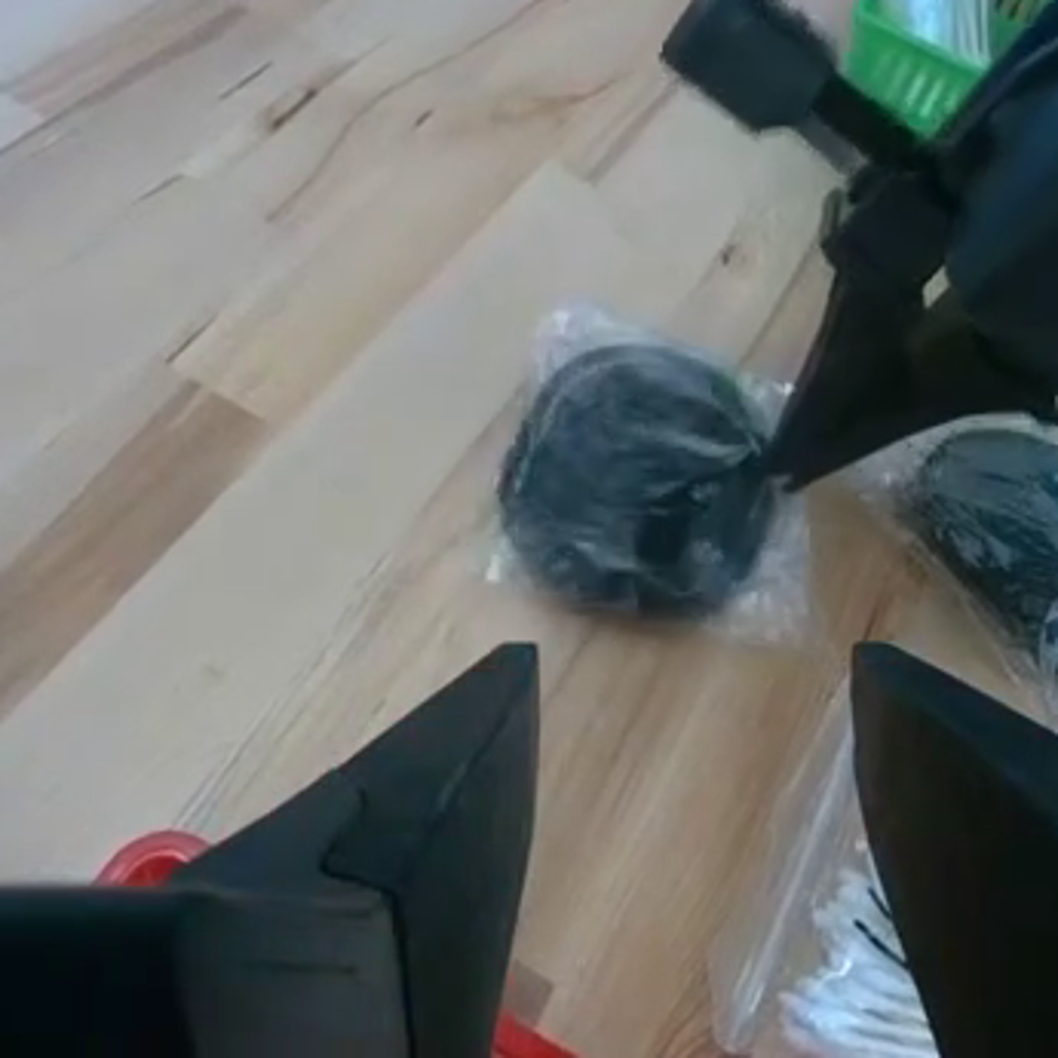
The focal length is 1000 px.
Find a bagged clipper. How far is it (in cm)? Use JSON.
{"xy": [651, 522], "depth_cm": 26.4}
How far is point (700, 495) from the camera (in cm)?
27.0
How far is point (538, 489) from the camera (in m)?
0.268
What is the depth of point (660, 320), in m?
0.321
